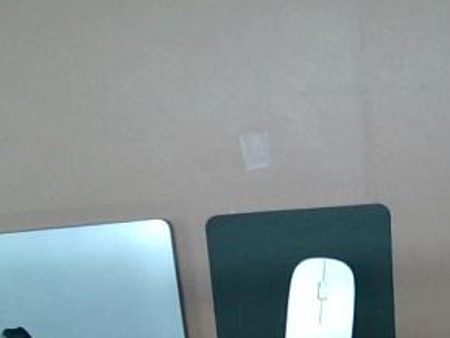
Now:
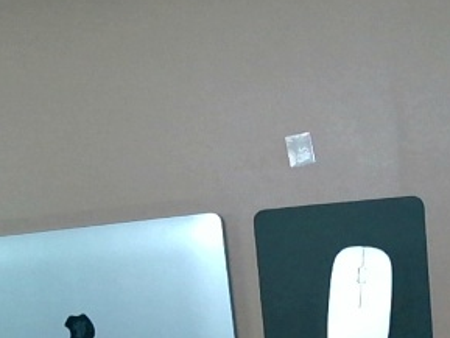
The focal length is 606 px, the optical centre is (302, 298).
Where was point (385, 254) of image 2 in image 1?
[347, 267]
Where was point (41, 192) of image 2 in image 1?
out of view
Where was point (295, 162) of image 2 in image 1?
[250, 164]
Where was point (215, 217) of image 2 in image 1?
[163, 224]
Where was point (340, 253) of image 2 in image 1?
[299, 265]
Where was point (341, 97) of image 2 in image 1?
[302, 92]
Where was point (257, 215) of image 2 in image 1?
[210, 221]
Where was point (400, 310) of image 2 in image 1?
[363, 324]
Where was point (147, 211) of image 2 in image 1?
[86, 215]
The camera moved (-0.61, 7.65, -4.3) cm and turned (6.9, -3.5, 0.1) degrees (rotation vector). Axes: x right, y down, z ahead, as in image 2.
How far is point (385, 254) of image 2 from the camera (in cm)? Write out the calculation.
In image 1: (347, 267)
Lens distortion: small
Corrected for the turn = (347, 267) rotated by (-6.9, 3.5, -0.1) degrees = (385, 340)
Parallax in y = 340 - 254 = 86 px
Pixels from centre = 340 - 298 = 42 px
Depth = (focal length · move down - pixels from centre · move ahead) / parallax = (606 · 7.65 - 42 · (-4.3)) / 86 = (4635.9 - (-180.6)) / 86 = 4816.5 / 86 = 56.0 cm
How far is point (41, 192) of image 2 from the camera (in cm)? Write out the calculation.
In image 1: out of view, so can't triangulate
Depth by eye ≈ 59.4 cm
